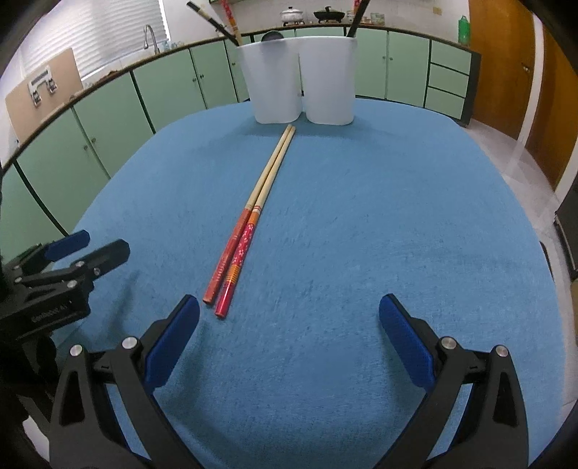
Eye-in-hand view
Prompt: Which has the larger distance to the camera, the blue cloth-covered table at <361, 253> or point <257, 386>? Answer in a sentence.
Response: Looking at the blue cloth-covered table at <361, 253> and point <257, 386>, the one further back is the blue cloth-covered table at <361, 253>.

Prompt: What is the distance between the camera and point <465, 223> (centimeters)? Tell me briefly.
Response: Looking through the camera, point <465, 223> is about 14.3 centimeters away.

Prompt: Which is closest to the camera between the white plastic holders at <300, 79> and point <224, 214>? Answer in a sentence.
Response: Weighing the white plastic holders at <300, 79> against point <224, 214> for camera distance, the nearer is point <224, 214>.

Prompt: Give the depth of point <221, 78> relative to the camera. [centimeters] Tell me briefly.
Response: The distance between the lens and point <221, 78> is 144.0 centimeters.

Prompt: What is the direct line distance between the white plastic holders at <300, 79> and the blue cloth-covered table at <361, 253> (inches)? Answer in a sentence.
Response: As the crow flies, the white plastic holders at <300, 79> to the blue cloth-covered table at <361, 253> is 9.3 inches.

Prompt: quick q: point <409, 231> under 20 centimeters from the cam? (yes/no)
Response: yes

